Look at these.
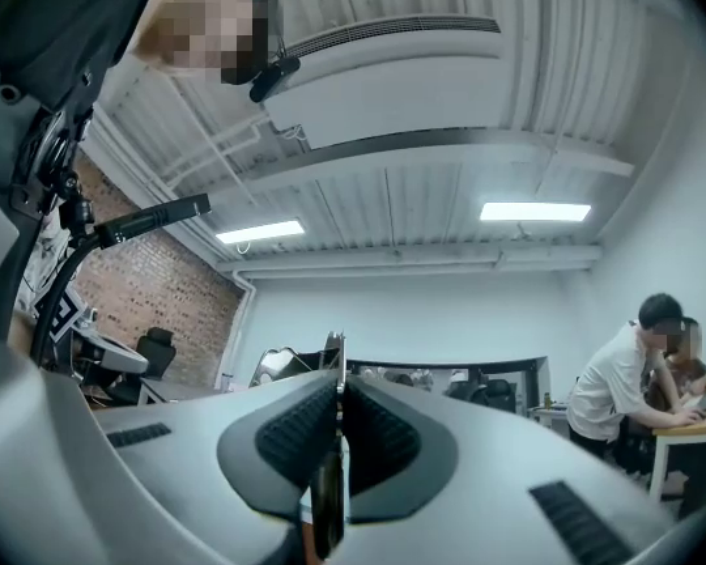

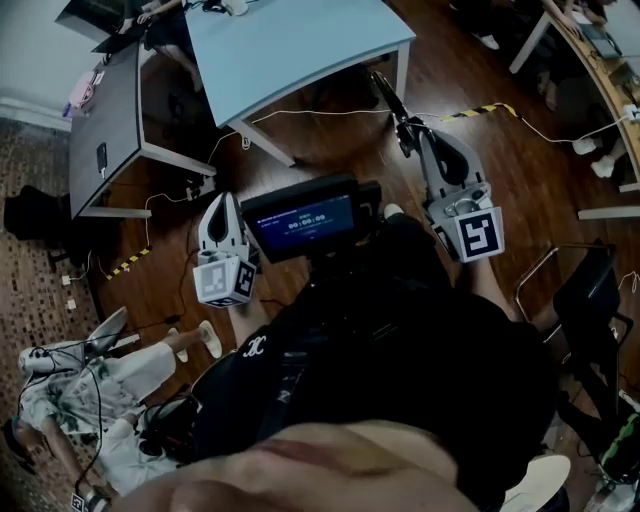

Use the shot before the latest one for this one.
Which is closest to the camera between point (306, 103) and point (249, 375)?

point (306, 103)

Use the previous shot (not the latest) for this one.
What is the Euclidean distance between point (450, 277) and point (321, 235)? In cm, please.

195

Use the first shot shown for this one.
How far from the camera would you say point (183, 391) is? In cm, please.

109

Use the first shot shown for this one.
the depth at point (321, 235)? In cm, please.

275

